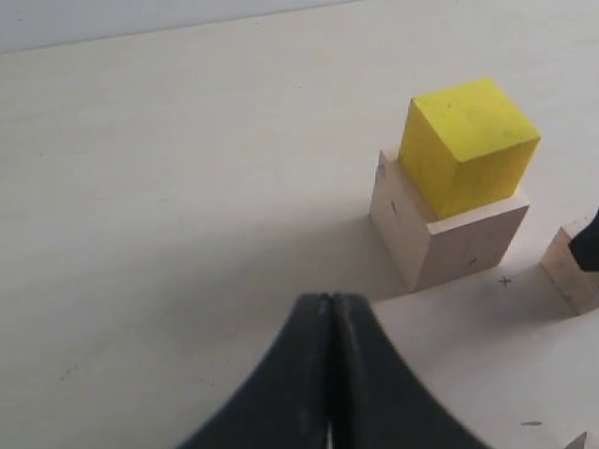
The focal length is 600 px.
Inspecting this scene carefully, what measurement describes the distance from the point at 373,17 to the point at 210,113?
0.230m

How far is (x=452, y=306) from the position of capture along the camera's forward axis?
45.0cm

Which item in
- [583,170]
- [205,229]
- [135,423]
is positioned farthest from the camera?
[583,170]

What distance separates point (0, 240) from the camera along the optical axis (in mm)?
474

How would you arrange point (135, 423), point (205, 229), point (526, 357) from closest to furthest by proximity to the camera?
point (135, 423), point (526, 357), point (205, 229)

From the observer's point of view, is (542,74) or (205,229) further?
(542,74)

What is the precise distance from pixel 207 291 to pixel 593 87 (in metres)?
0.440

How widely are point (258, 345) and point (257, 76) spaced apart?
0.935 feet

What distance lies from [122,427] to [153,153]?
0.231 metres

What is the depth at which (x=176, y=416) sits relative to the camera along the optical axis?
0.399 m

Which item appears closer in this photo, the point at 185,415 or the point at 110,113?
the point at 185,415

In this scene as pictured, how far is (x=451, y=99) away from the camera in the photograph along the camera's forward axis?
37.7 cm

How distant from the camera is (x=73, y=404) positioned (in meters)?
0.403

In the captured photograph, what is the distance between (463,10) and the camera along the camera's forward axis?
67.2cm

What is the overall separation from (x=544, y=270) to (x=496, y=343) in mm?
79

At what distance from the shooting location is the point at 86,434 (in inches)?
15.46

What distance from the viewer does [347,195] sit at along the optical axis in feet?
1.666

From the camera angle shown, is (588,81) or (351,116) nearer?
(351,116)

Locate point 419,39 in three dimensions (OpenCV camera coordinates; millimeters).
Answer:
(131, -201, 637)

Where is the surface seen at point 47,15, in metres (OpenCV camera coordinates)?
(-0.242, -0.202, 0.584)

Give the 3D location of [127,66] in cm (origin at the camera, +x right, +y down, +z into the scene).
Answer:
(-16.9, -15.6, 59.7)

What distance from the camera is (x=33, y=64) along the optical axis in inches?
23.41

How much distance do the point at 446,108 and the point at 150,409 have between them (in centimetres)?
26.8
